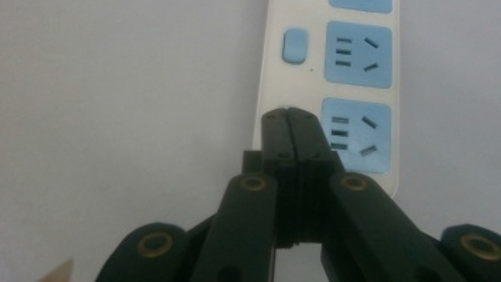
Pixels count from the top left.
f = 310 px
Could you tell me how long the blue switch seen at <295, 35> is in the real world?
1.9 cm
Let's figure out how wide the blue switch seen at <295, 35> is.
1.1 cm
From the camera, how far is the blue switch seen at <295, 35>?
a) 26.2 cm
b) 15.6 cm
b)
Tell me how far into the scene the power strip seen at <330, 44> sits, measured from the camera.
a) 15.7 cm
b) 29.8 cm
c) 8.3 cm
a)
